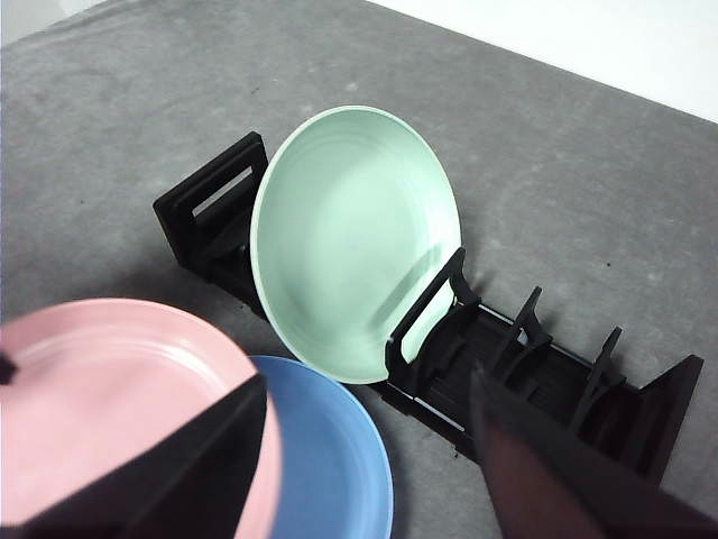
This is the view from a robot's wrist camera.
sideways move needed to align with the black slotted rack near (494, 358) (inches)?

Roughly 3.2 inches right for the black slotted rack near (494, 358).

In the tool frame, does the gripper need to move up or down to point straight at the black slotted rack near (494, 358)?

In gripper coordinates, the vertical direction toward the black slotted rack near (494, 358) is down.

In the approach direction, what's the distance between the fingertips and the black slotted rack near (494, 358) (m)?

I'd say 0.183 metres.

